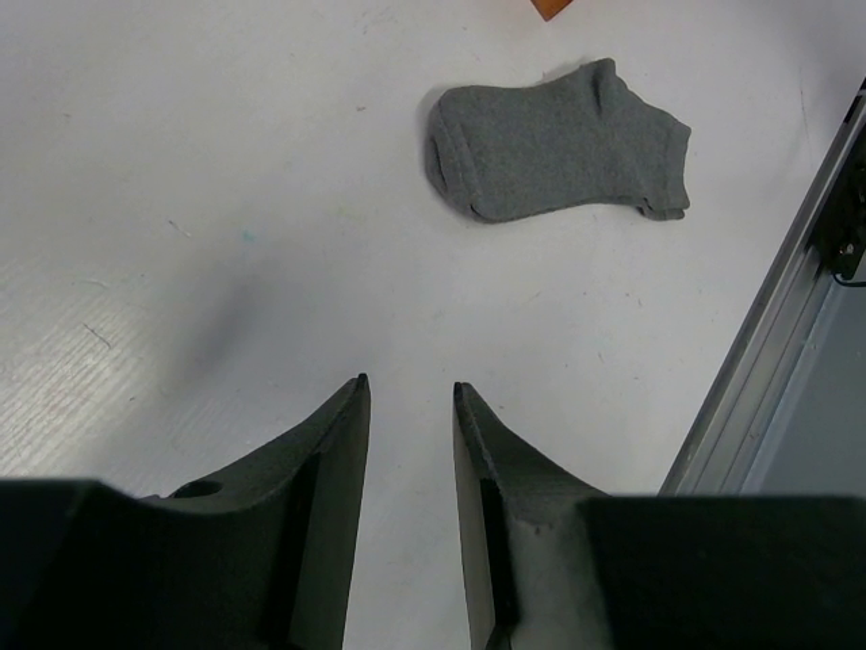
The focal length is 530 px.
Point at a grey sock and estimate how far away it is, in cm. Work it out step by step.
Location: (512, 155)
Endpoints: (556, 79), (558, 208)
Apparent size = √((558 - 556)² + (208 - 79)²) = 129 px
Real size ≈ 8.9 cm
Depth = focal length · real size / apparent size = 530 · 8.9 / 129 = 36.6 cm
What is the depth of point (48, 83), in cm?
24.5
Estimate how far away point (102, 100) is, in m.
0.255
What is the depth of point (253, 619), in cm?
6.1
